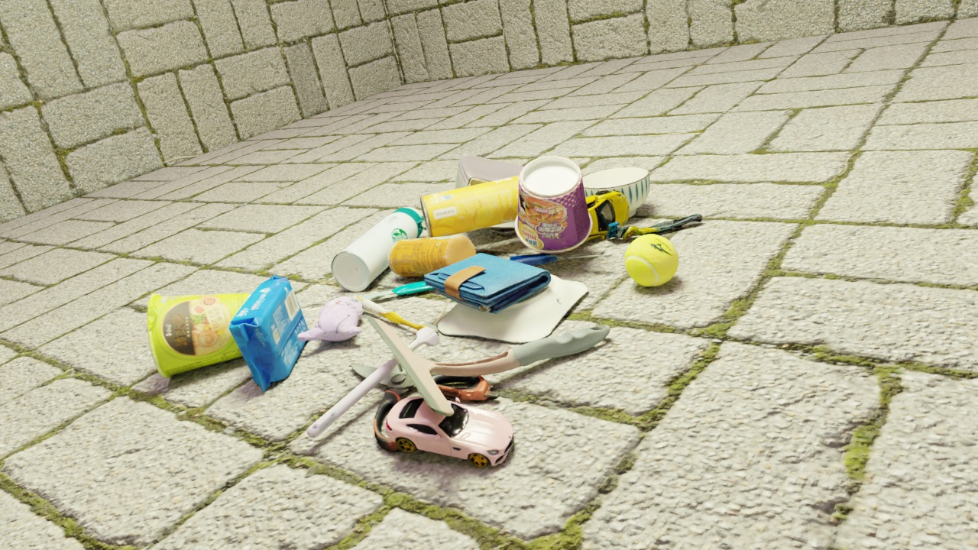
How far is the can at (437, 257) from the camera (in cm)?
103.3
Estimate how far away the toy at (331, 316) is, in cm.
93.6
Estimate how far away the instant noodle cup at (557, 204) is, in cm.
96.5
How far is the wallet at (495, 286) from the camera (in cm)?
87.6
